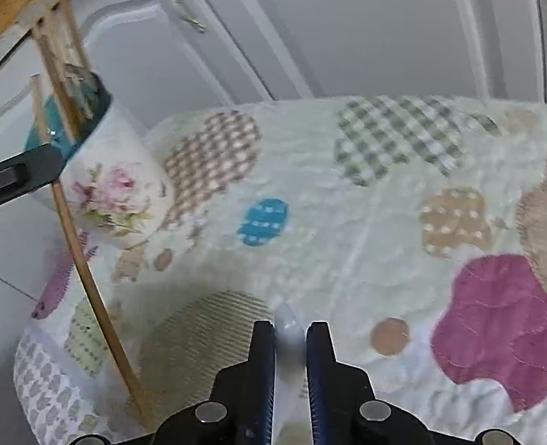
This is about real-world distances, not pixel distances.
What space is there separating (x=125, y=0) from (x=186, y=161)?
1.238ft

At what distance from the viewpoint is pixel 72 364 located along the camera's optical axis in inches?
12.27

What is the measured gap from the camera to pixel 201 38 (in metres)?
0.587

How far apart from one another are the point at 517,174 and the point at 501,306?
0.288 feet

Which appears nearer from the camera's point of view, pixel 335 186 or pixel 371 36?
pixel 335 186

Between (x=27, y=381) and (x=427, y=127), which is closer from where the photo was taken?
(x=427, y=127)

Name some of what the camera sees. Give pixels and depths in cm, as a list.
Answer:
- floral cup (120, 181): 31.3 cm
- quilted tabletop (407, 190): 24.7 cm

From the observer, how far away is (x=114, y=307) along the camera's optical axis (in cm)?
32.4

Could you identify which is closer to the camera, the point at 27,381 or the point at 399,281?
the point at 399,281

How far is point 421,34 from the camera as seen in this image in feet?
1.461

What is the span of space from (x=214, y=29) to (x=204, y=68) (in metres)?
0.099

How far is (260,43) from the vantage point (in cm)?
56.3

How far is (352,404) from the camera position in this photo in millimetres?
81

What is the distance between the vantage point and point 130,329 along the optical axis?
0.298m

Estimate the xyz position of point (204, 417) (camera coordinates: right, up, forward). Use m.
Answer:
(-0.015, -0.041, 0.075)

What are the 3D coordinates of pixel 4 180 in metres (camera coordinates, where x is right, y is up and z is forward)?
(-0.125, 0.020, 0.151)

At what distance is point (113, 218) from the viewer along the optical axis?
1.071ft

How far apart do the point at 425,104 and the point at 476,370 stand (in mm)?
200
